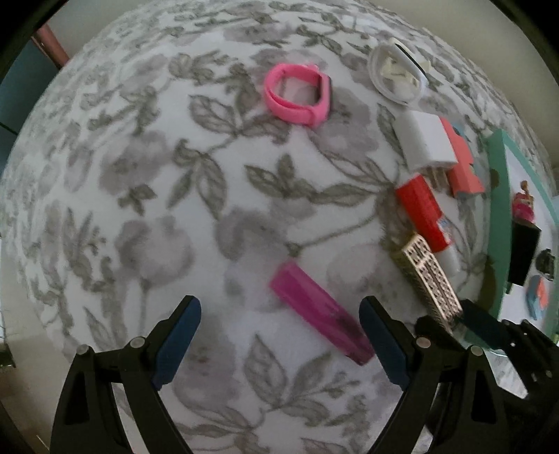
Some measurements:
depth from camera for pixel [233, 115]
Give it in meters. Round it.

Approximately 0.14 meters

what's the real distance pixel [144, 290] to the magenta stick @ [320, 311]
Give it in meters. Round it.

Approximately 0.12 meters

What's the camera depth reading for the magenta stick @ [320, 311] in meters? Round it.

Approximately 0.12 meters

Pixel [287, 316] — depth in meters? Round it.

Approximately 0.12 meters

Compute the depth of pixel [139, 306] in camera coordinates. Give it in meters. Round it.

Approximately 0.12 meters

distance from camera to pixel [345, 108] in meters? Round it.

Approximately 0.14 meters

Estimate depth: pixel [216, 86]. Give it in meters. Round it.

Approximately 0.14 meters

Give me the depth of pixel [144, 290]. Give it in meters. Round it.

Approximately 0.12 meters

